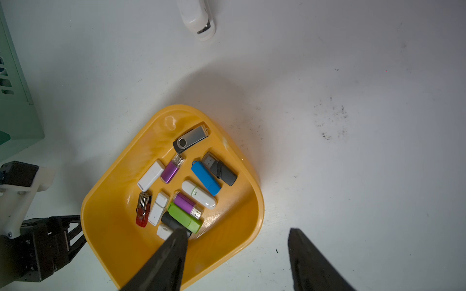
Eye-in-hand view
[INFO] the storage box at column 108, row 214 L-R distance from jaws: Left: 0.197 meters
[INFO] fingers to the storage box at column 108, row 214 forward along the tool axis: 0.120 meters
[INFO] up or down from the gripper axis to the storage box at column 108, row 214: Down
